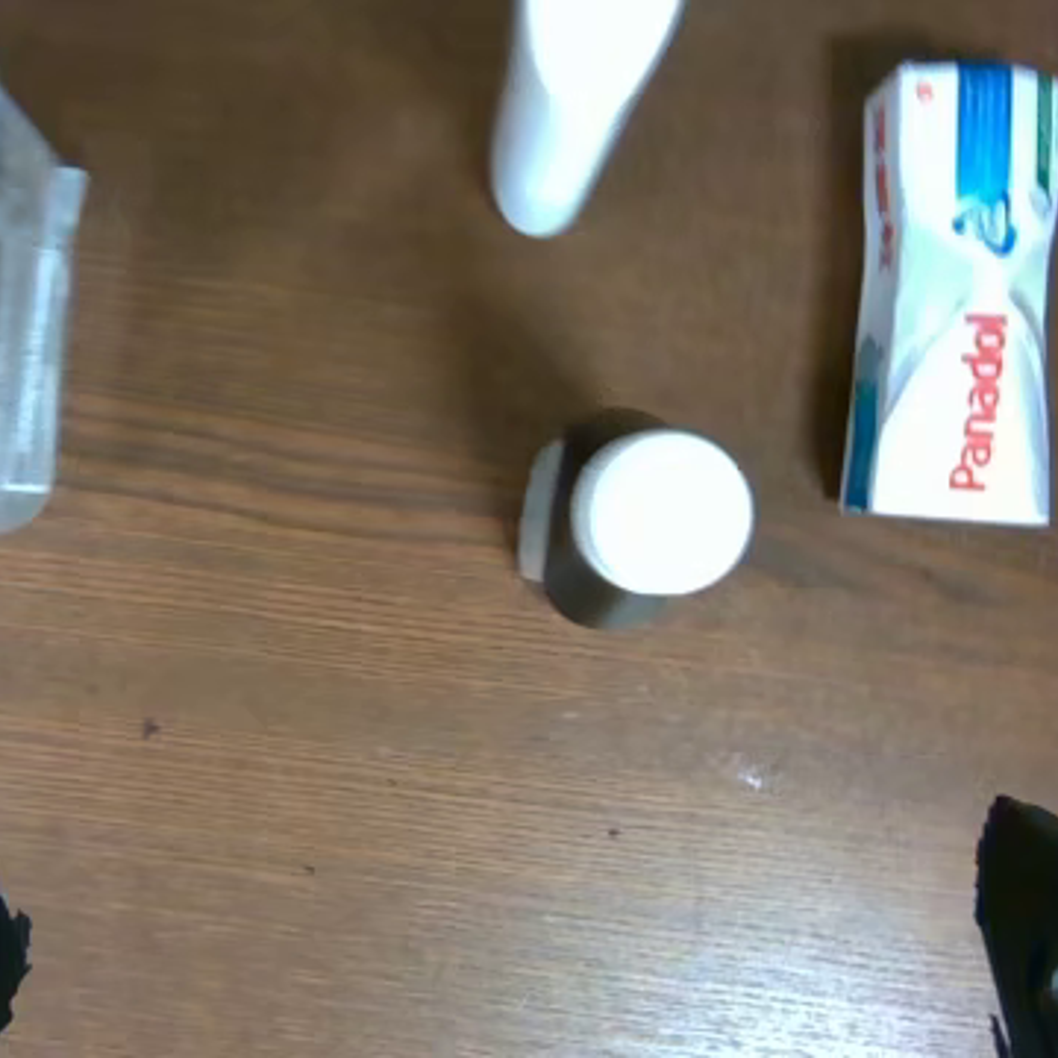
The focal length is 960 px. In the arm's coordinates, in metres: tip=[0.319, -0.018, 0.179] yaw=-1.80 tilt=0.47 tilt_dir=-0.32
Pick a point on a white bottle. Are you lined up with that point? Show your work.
White bottle: pixel (589, 42)
Going straight down, the gripper lands at: (420, 672)
Gap right in the picture ≈ 0.031 m
Gap up in the picture ≈ 0.135 m
Picture right, in the arm's axes = (cos(yaw), sin(yaw)) = (cos(-1.80), sin(-1.80)) = (-0.227, -0.974)
Picture up, in the arm's axes = (-sin(yaw), cos(yaw)) = (0.974, -0.227)
Move = gap right × picture right + gap up × picture up = 0.031 × (-0.227, -0.974) + 0.135 × (0.974, -0.227) = (0.124, -0.061) m
New position = tip + move = (0.319, -0.018) + (0.124, -0.061) = (0.443, -0.079) m
Length of the move = √(0.124² + (-0.061)²) = 0.138 m
Lined up (within 0.02 m)? 0.138 ≥ 0.02, so no
